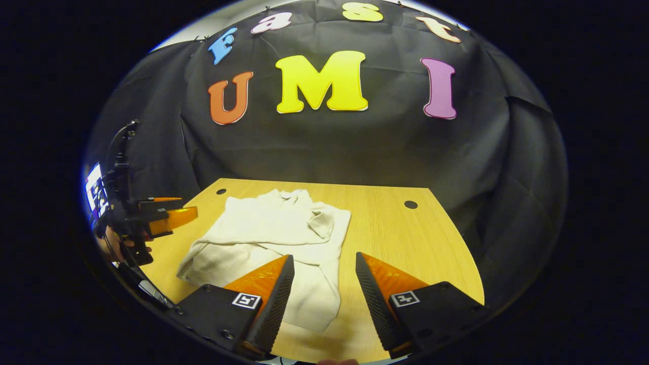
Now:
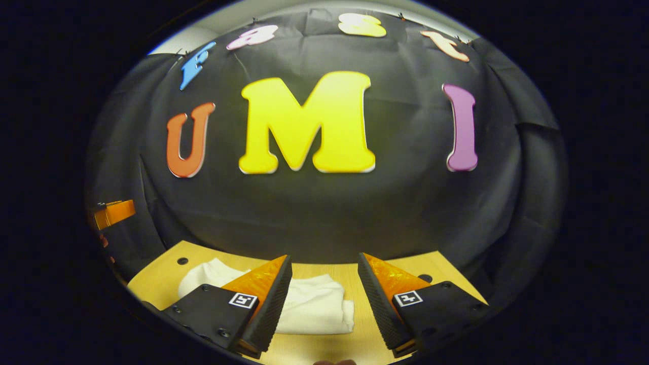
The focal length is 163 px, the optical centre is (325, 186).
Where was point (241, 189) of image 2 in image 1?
[276, 125]
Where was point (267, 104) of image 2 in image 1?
[295, 71]
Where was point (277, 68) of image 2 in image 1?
[299, 48]
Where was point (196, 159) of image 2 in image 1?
[240, 109]
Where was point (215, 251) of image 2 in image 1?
[248, 180]
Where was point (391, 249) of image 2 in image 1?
[385, 176]
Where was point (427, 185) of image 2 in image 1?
[410, 126]
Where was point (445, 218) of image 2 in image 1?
[429, 156]
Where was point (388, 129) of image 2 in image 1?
[378, 85]
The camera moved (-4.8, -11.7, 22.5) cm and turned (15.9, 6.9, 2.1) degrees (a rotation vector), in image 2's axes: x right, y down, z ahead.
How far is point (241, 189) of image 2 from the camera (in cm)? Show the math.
Match in image 1: (276, 125)
Lens distortion: too large to triangulate
Depth by eye ≈ 46.3 cm
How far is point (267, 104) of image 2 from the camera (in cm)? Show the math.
Match in image 1: (295, 71)
Lens distortion: too large to triangulate
Depth by eye ≈ 39.4 cm
